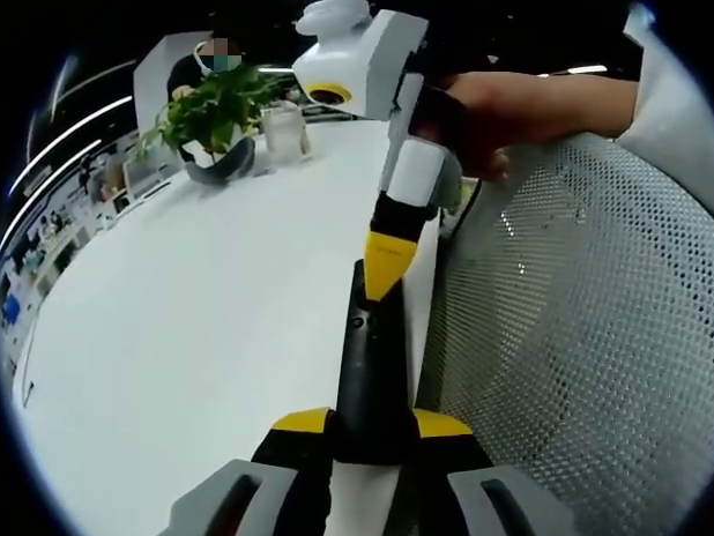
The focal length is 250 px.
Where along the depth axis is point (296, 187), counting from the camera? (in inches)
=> Approx. 16 inches
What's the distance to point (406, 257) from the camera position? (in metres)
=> Approx. 0.13 metres
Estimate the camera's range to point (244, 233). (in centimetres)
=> Approx. 29 centimetres
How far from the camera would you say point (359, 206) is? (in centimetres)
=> Approx. 32 centimetres
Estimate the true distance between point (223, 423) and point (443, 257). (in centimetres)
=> Approx. 22 centimetres
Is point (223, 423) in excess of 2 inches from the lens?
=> Yep
